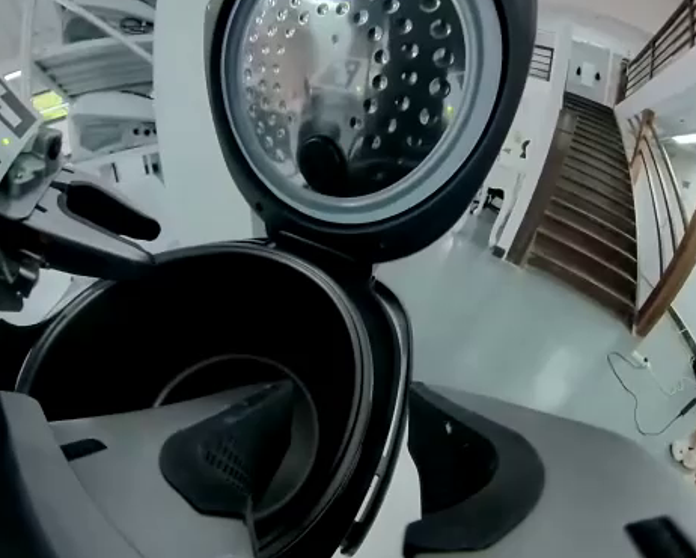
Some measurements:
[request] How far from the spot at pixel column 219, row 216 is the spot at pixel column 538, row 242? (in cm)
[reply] 242.7
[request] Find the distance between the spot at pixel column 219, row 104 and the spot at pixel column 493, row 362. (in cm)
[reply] 141.5
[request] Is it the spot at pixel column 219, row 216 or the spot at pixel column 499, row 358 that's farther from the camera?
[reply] spot at pixel column 499, row 358
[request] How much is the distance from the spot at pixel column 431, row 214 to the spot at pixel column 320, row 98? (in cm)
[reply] 11.6
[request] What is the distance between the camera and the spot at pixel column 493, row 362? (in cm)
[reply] 106.4
